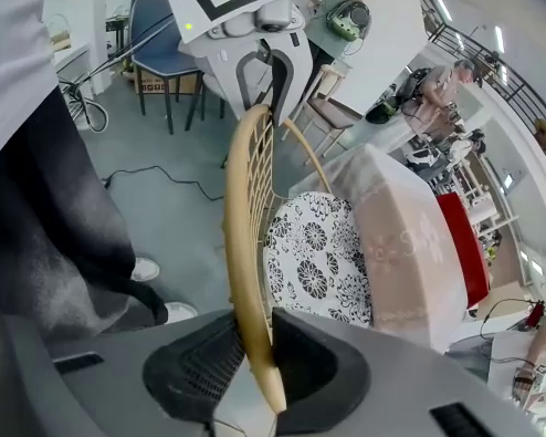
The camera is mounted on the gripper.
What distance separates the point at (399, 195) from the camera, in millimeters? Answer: 404
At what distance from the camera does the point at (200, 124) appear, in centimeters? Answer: 110.8
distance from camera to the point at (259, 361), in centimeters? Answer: 8.9
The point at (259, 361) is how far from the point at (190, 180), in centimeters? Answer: 99.1
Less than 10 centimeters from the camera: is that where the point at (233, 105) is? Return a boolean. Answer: false
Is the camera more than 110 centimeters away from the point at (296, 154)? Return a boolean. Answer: true
